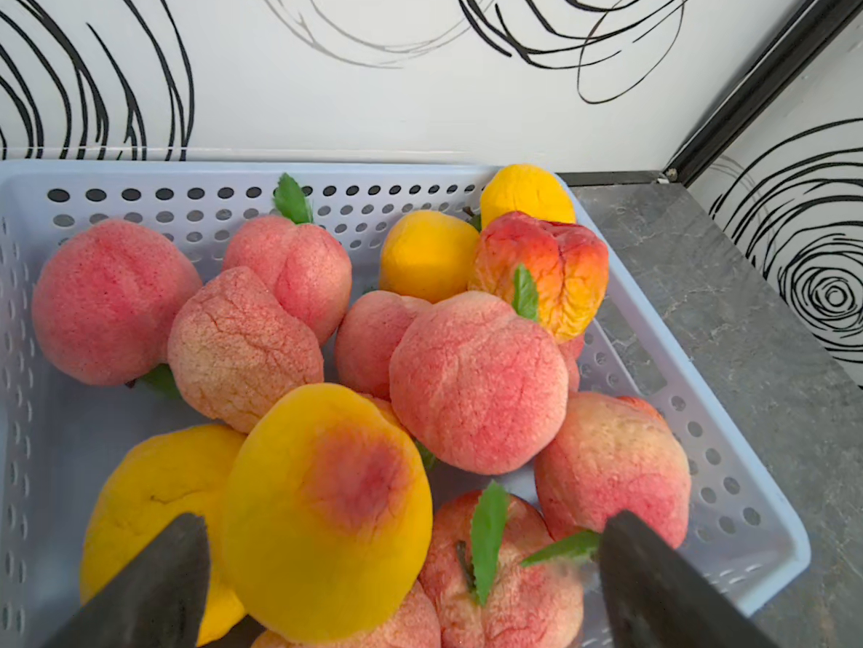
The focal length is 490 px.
Before I do anything, I need to know how wide the red blush is.
=> 2.9 cm.
Depth reading at the red blush?
=> 14.6 cm.
